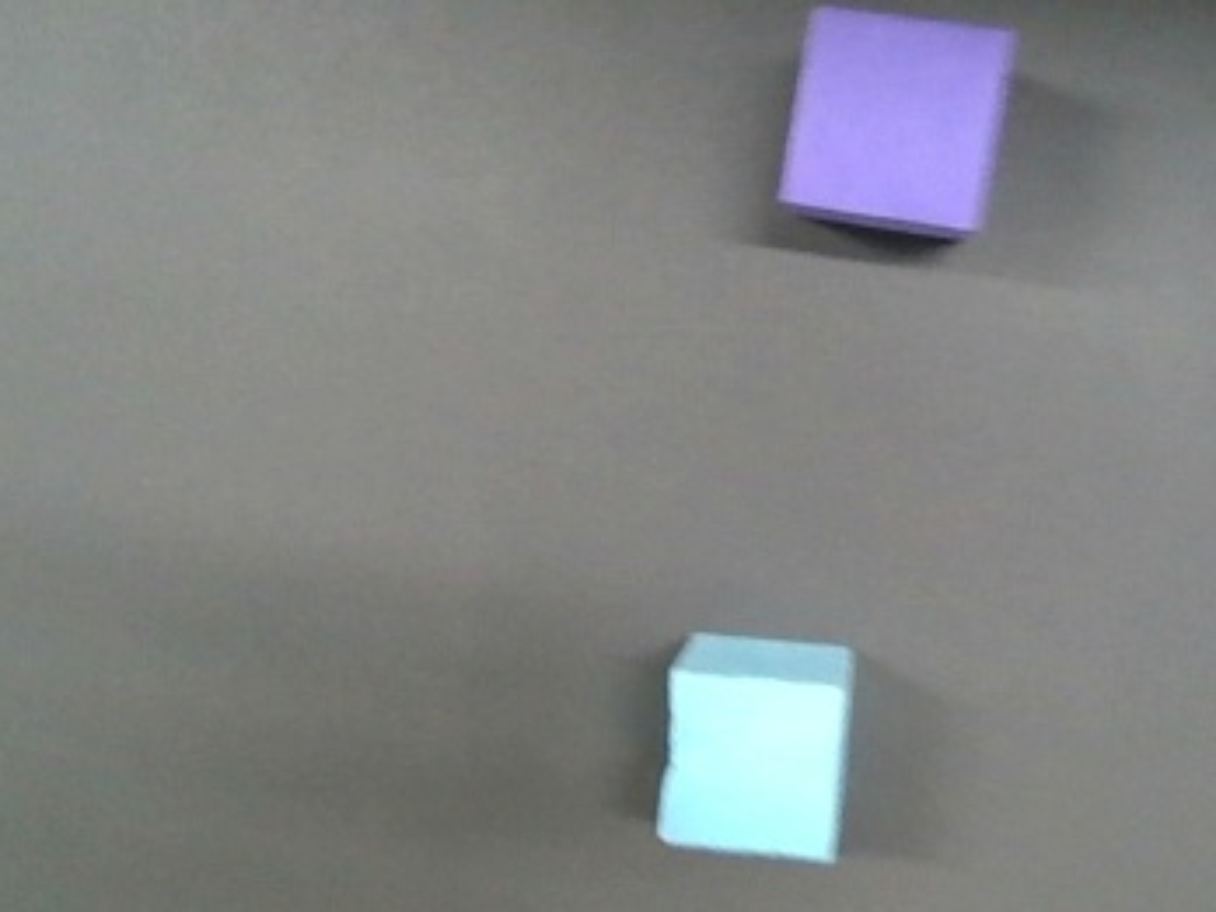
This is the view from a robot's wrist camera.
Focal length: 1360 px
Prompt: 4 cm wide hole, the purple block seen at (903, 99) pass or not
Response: nope

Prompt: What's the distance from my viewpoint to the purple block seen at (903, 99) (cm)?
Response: 42.0 cm

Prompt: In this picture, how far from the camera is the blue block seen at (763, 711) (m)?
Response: 0.452 m

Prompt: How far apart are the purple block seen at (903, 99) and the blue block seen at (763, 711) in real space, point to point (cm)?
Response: 20.1 cm

